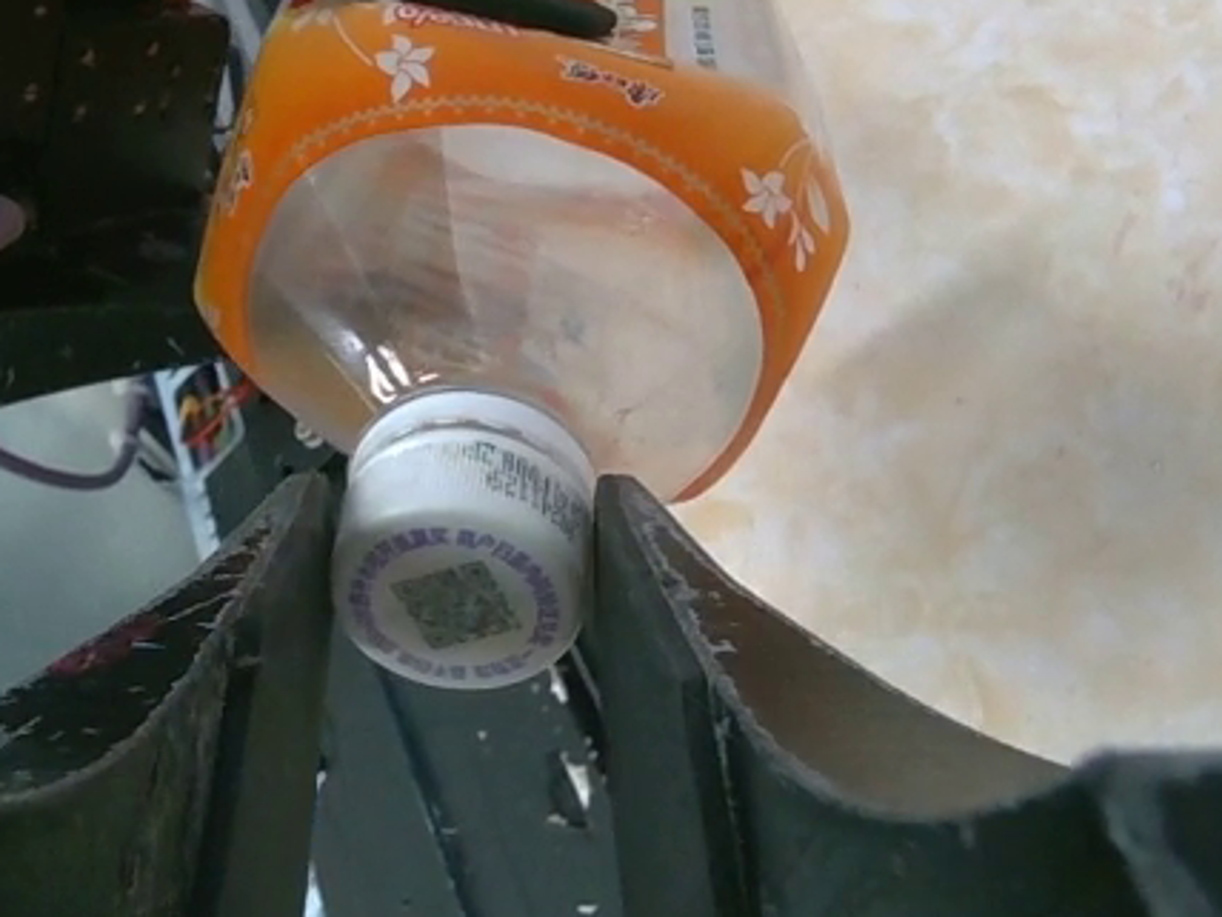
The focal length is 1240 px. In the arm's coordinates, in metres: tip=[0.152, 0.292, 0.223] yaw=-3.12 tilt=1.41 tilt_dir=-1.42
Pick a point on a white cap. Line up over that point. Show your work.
White cap: at (461, 558)
Where the gripper would land: (467, 495)
Error right in the image: about 0.006 m
Error up in the image: about -0.011 m
Image right, in the arm's axes = (cos(yaw), sin(yaw)) = (cos(-3.12), sin(-3.12)) = (-1.000, -0.022)
Image up, in the arm's axes = (-sin(yaw), cos(yaw)) = (0.022, -1.000)
Move = error right * image right + error up * image up = 0.006 * (-1.000, -0.022) + (-0.011) * (0.022, -1.000) = (-0.006, 0.011) m
New position = tip + move = (0.152, 0.292) + (-0.006, 0.011) = (0.146, 0.303) m
Distance to move = sqrt((-0.006)^2 + 0.011^2) = 0.013 m
Already lined up (within 0.02 m)? 0.013 < 0.02, so yes
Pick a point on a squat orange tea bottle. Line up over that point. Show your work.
Squat orange tea bottle: at (529, 229)
Where the gripper would land: (467, 495)
Error right in the image: about 0.005 m
Error up in the image: about 0.039 m
Image right, in the arm's axes = (cos(yaw), sin(yaw)) = (cos(-3.12), sin(-3.12)) = (-1.000, -0.022)
Image up, in the arm's axes = (-sin(yaw), cos(yaw)) = (0.022, -1.000)
Move = error right * image right + error up * image up = 0.005 * (-1.000, -0.022) + 0.039 * (0.022, -1.000) = (-0.004, -0.039) m
New position = tip + move = (0.152, 0.292) + (-0.004, -0.039) = (0.148, 0.253) m
Distance to move = sqrt((-0.004)^2 + (-0.039)^2) = 0.039 m
Already lined up (within 0.02 m)? 0.039 >= 0.02, so no
